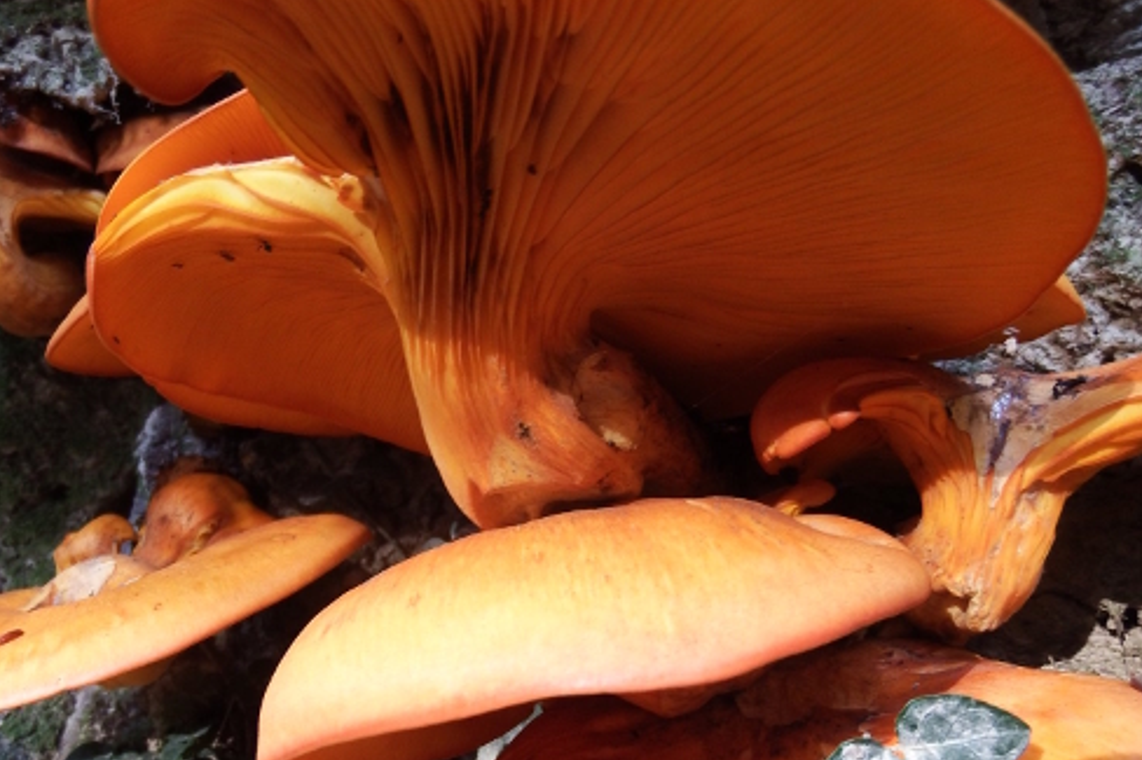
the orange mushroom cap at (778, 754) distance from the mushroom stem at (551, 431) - 0.067 meters.
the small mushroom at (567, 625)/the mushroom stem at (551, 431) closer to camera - The small mushroom.
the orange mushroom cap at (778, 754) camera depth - 0.180 meters.
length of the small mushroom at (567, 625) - 0.091 meters.
